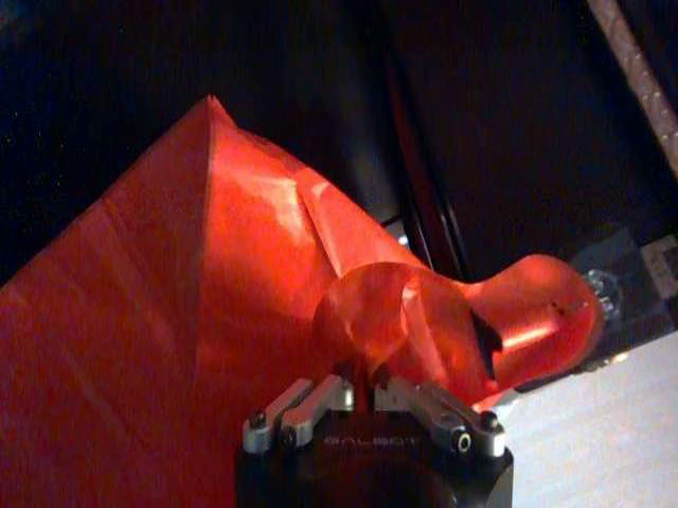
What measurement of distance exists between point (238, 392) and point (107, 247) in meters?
0.109

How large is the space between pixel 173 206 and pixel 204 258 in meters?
0.032

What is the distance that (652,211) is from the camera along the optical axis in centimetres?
23.8

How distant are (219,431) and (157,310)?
71 mm

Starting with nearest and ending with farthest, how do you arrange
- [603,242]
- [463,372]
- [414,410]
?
[414,410] < [463,372] < [603,242]

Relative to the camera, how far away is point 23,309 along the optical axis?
0.217 m

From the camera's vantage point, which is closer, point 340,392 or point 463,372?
point 340,392

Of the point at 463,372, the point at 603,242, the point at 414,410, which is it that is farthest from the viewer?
the point at 603,242

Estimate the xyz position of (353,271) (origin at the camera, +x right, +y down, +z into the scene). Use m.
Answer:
(0.005, 0.006, 0.204)

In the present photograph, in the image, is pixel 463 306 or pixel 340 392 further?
pixel 463 306

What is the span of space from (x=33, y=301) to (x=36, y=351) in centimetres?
2.5

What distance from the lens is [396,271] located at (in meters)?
0.199

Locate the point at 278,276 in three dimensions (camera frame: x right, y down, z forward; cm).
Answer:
(-4.0, 0.9, 21.0)

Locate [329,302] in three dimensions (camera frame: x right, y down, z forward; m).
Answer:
(-0.008, 0.020, 0.206)

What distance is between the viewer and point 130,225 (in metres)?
0.217

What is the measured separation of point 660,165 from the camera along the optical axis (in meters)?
0.230

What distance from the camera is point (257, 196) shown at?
0.672 ft

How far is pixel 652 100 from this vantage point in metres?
0.231

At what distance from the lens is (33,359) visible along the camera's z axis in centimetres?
22.1

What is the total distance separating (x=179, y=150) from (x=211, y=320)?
80mm

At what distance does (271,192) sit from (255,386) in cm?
9.2

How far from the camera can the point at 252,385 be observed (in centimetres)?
21.6

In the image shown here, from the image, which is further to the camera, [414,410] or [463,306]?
[463,306]
